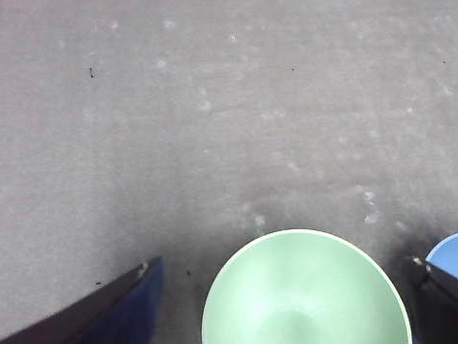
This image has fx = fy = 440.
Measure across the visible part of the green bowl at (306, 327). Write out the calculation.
Real size ≈ 14.6 cm
Edges: (203, 321), (408, 321)
Apparent size = 408 - 203 = 205 px
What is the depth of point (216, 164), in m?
0.46
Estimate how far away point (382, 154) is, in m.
0.51
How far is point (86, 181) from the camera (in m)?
0.42
